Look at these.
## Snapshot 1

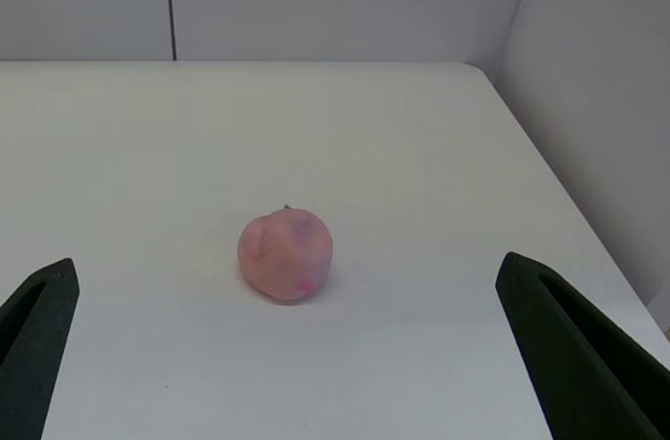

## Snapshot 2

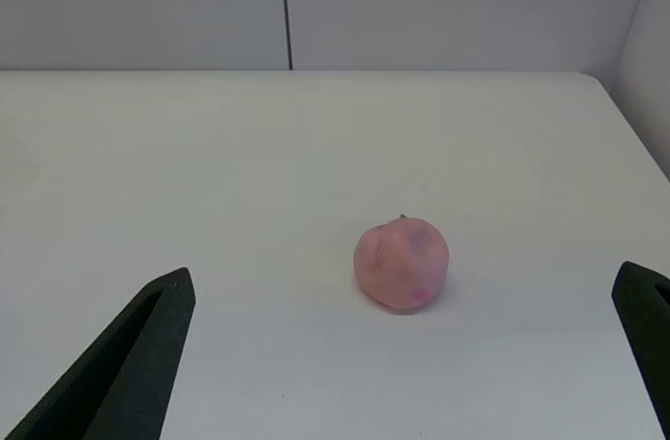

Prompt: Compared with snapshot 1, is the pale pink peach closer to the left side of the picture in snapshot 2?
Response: no

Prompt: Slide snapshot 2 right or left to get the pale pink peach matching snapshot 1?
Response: left

